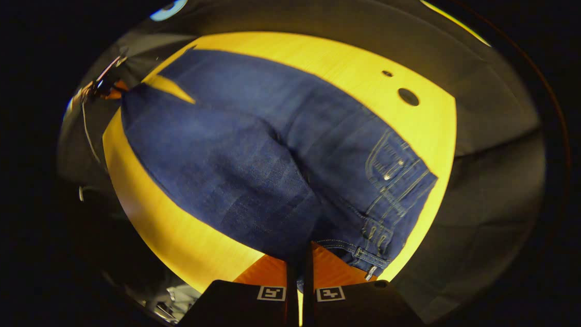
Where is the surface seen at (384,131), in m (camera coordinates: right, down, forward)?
(0.158, -0.064, 0.243)

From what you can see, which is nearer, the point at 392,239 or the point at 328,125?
the point at 392,239

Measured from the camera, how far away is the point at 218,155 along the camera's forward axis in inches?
9.05

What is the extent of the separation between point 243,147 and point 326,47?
387 millimetres

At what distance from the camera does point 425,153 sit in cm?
23.9

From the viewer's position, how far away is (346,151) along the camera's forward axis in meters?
0.241

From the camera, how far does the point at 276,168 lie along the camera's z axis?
215 millimetres

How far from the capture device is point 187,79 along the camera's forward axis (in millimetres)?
340

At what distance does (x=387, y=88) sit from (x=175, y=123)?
46.2 centimetres

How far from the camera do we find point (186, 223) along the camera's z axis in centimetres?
24.4

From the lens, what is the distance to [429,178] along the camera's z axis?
208 millimetres

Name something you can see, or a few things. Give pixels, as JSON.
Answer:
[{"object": "waist", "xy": [339, 239]}]

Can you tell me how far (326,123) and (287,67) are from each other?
0.641 ft

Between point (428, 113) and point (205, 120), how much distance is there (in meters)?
0.476

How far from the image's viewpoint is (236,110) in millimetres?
283

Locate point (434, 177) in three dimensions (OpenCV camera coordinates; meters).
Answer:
(0.256, 0.024, 0.208)

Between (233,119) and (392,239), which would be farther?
(233,119)
